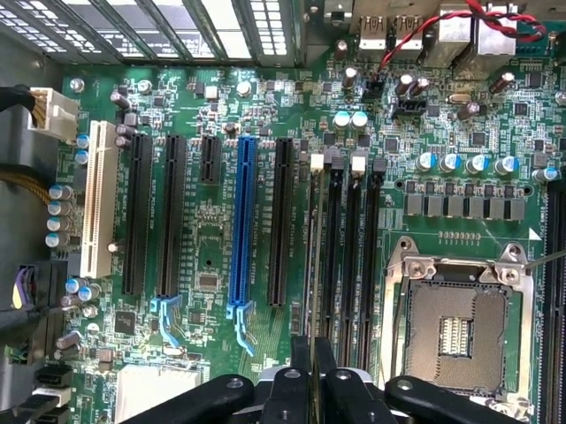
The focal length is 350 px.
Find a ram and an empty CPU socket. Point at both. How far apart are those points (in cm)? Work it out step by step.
Ram: pixel (311, 265), depth: about 19.1 cm
Empty CPU socket: pixel (455, 327), depth: about 18.4 cm
Gap across the image: about 8.3 cm
Depth gap = 19.1 - 18.4 = 0.7 cm
Straight-line distance = sqrt(gap across the image^2 + depth gap^2) = sqrt(8.3^2 + 0.7^2) = 8.3 cm
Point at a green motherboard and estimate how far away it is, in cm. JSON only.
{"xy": [221, 256], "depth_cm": 19.7}
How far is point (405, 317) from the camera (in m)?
0.19
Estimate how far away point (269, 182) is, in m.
0.20
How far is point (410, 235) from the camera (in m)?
0.19
